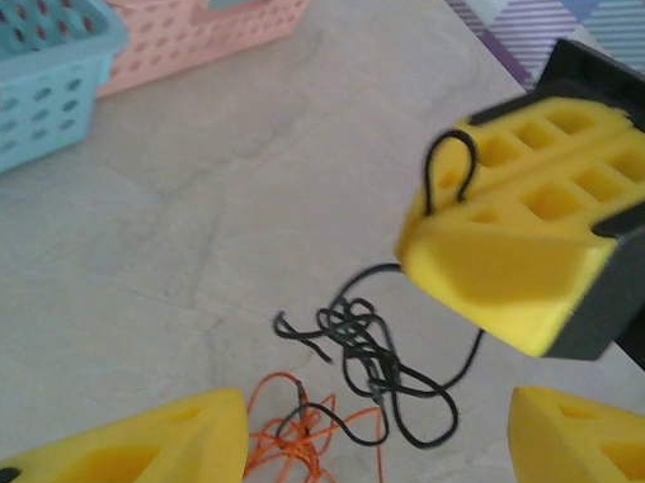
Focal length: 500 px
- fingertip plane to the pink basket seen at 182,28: 25 centimeters
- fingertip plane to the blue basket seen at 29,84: 14 centimeters
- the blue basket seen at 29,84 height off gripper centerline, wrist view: 4 centimeters up
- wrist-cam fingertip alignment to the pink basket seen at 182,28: 11 centimeters left / 5 centimeters up
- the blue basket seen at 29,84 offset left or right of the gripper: 14 centimeters left
